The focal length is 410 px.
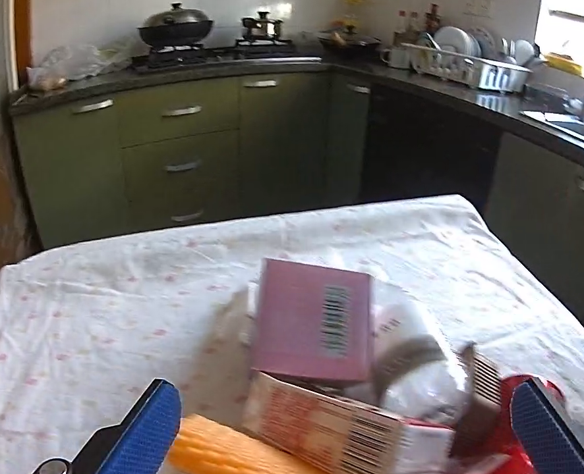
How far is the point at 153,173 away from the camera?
4.858 ft

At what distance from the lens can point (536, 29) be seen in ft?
3.945

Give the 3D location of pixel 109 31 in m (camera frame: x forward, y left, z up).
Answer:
(1.545, 0.848, 0.943)

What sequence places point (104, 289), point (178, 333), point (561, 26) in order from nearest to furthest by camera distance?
point (178, 333) < point (104, 289) < point (561, 26)

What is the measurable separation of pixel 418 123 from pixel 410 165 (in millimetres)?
149

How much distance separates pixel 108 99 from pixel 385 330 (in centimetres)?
136.9

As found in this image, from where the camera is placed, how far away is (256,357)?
24.6 centimetres

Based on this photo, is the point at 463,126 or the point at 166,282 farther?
the point at 463,126

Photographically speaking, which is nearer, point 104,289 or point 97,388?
point 97,388

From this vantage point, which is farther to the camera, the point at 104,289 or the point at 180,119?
the point at 180,119

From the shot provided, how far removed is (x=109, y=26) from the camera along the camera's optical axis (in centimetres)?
153.6

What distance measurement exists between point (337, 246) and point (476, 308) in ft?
0.561

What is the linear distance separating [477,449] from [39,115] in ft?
4.975

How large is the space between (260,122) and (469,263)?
1.269 metres

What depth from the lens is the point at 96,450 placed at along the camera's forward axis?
75 millimetres

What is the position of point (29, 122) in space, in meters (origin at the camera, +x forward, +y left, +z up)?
(1.177, 0.930, 0.419)

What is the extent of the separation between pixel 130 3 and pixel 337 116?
3.614 feet

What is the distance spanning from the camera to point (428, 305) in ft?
1.244

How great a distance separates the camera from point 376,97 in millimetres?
1362

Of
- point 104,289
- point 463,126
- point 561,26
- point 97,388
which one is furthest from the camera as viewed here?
point 561,26

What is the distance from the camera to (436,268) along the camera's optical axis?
1.418 ft

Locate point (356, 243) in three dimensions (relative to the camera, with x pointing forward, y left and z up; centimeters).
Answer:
(47.0, -7.5, -0.7)

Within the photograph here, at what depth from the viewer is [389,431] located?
0.160 m
